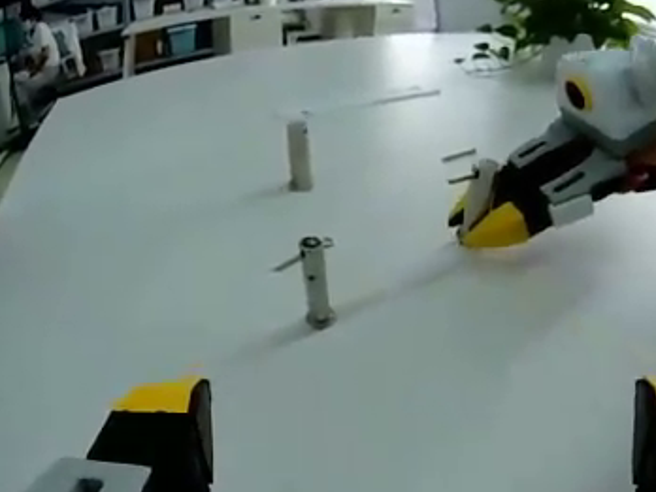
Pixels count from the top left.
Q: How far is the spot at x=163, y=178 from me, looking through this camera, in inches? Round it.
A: About 17 inches
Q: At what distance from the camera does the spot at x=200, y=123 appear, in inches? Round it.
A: About 22 inches
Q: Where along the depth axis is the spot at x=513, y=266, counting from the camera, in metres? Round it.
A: About 0.29 metres
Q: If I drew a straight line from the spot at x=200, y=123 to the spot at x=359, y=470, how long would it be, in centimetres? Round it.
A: About 53 centimetres
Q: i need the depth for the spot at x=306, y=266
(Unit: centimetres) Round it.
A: About 23 centimetres
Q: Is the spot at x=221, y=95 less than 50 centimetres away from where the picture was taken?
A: No
